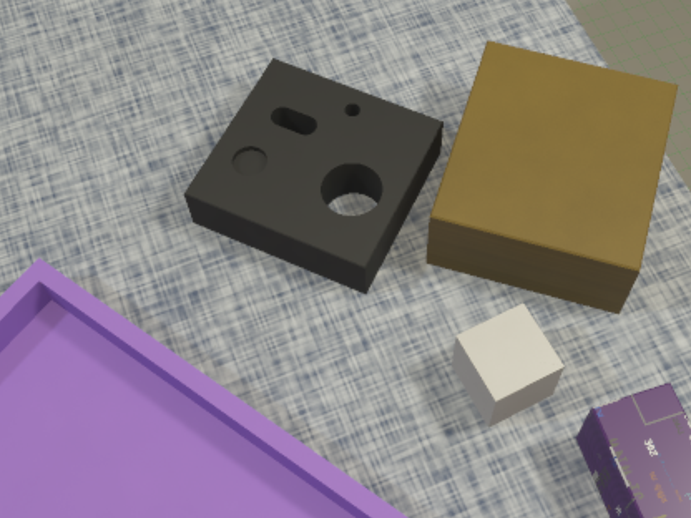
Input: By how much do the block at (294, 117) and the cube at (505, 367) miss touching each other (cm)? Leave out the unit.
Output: 4.9
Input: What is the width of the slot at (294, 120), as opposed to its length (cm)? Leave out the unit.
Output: 1.0
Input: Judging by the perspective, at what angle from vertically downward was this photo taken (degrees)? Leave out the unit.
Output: 28
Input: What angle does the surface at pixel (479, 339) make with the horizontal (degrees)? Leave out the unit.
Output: 0
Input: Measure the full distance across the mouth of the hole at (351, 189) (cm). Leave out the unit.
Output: 2.7
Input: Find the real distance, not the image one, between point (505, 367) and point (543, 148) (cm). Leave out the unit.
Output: 9.8
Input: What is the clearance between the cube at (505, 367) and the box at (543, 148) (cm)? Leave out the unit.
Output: 2.2
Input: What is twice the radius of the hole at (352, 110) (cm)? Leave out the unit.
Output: 0.7
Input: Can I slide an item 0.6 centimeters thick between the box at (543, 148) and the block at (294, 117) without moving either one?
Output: yes
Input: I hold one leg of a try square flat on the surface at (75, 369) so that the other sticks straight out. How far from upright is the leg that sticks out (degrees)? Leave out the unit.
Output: 0
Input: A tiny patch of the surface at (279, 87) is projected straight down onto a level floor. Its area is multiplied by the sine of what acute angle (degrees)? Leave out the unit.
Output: 90
